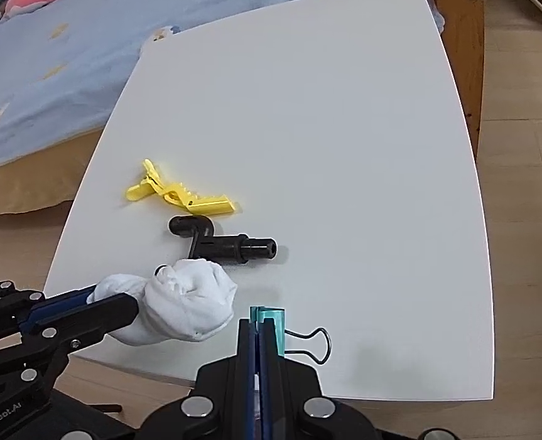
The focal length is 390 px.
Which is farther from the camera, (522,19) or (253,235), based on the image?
(522,19)

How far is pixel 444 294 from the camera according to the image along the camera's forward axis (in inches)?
7.45

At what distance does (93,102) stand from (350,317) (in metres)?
0.594

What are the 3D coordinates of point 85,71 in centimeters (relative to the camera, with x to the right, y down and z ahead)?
(-34.2, -28.0, 62.4)

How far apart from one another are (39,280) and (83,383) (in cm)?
40.6

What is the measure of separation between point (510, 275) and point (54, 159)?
3.100 ft

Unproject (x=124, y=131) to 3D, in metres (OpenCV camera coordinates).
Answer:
(-0.149, -0.092, 0.368)

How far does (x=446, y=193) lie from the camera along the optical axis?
0.708ft

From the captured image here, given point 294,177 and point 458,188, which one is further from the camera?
point 294,177

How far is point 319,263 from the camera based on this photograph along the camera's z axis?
0.732ft

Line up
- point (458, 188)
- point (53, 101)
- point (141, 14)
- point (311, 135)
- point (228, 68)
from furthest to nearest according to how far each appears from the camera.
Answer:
point (141, 14), point (53, 101), point (228, 68), point (311, 135), point (458, 188)

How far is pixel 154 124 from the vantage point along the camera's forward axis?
1.156ft

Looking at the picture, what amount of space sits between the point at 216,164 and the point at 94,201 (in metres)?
0.129

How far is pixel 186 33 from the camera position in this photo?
428 millimetres

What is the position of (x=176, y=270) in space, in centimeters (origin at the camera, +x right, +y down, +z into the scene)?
(-5.0, 2.6, 19.9)

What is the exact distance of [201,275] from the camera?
197 millimetres

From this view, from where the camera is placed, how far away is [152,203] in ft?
0.978

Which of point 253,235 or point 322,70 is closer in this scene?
point 253,235

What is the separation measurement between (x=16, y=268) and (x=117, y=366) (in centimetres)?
117.3

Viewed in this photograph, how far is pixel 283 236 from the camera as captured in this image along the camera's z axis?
241 millimetres

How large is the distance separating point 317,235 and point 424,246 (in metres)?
0.065

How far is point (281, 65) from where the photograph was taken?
12.86 inches

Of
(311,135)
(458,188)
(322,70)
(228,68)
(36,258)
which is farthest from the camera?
(36,258)
